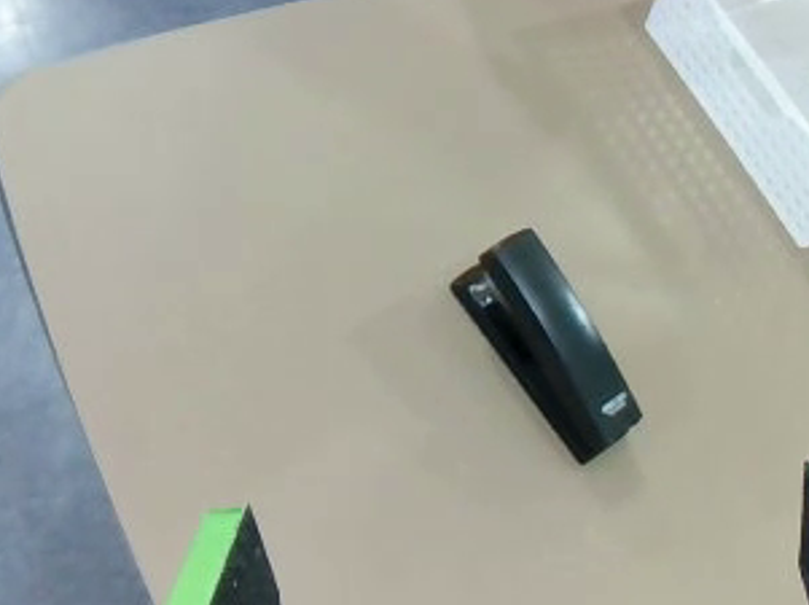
Input: What's the real length of the stapler at column 546, row 348, longest dimension? Use a full sentence.
Output: In the real world, the longest dimension of the stapler at column 546, row 348 is about 114 millimetres.
Input: Estimate depth: the stapler at column 546, row 348. Use a full sentence.
Output: The depth of the stapler at column 546, row 348 is 467 millimetres.
